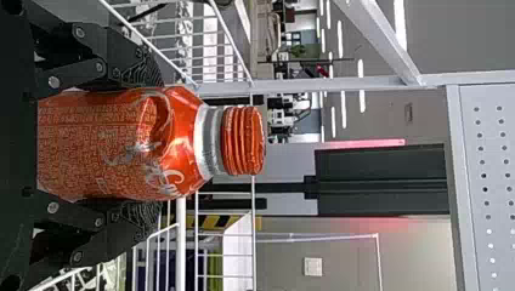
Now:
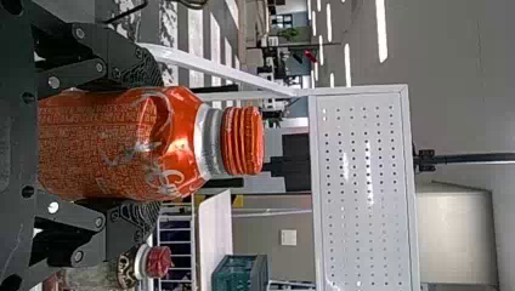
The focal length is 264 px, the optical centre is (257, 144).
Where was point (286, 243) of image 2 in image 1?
[309, 273]
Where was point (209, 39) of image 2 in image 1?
[222, 51]
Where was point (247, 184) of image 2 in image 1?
[270, 206]
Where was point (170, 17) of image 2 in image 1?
[186, 25]
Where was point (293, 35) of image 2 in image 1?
[301, 52]
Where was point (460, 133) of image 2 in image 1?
hidden
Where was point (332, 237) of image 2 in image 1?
out of view
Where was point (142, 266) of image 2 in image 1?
out of view
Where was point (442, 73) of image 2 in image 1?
hidden
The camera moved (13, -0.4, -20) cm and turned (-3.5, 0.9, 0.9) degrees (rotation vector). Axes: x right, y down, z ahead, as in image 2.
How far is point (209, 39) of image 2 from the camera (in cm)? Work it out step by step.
Same point in image 1: (222, 51)
Lens distortion: small
Corrected for the turn = (222, 51) rotated by (3.5, -0.9, -0.9) degrees = (215, 33)
Disparity in x = 215 - 209 = 6 px, too small to triangulate
Depth by eye ~ 394.1 cm
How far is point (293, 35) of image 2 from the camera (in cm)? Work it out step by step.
Same point in image 1: (301, 52)
Lens distortion: small
Corrected for the turn = (301, 52) rotated by (3.5, -0.9, -0.9) degrees = (296, 33)
Disparity in x = 296 - 293 = 3 px, too small to triangulate
Depth by eye ~ 867.0 cm
